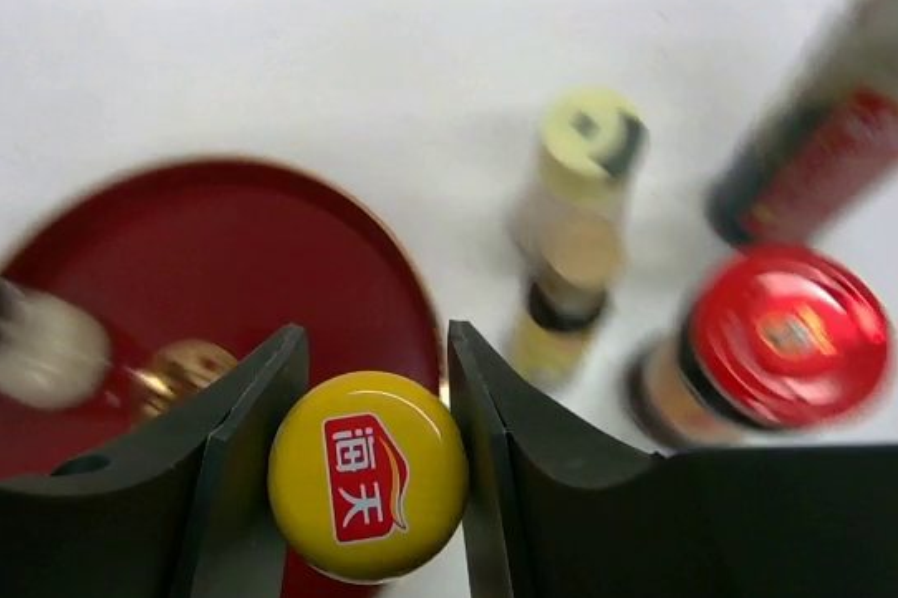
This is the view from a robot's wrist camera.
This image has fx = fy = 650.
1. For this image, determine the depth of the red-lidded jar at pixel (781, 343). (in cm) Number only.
22.7
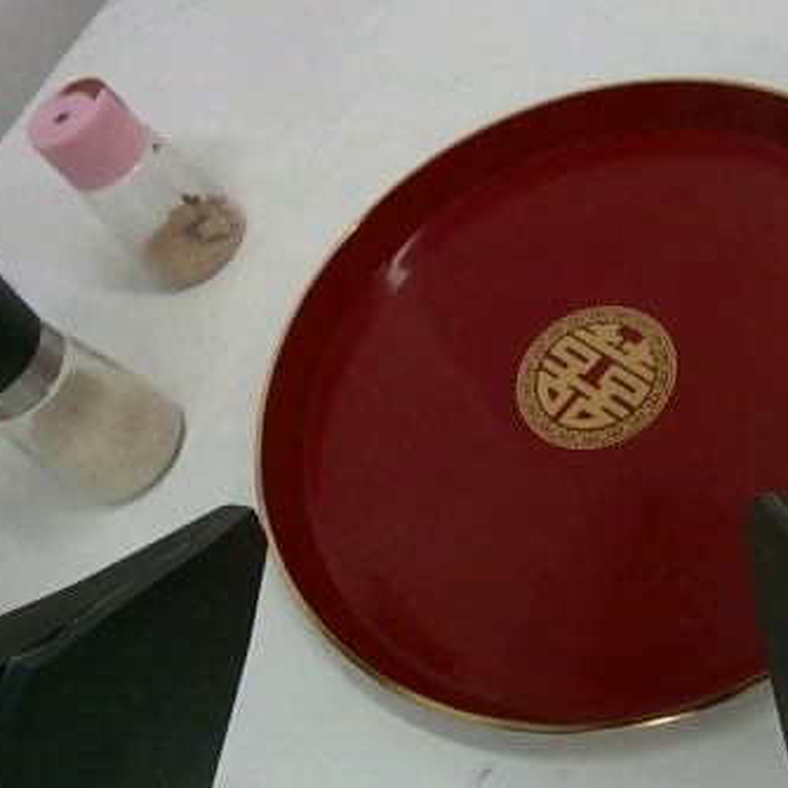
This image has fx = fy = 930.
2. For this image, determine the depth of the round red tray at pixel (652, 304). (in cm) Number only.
40.4
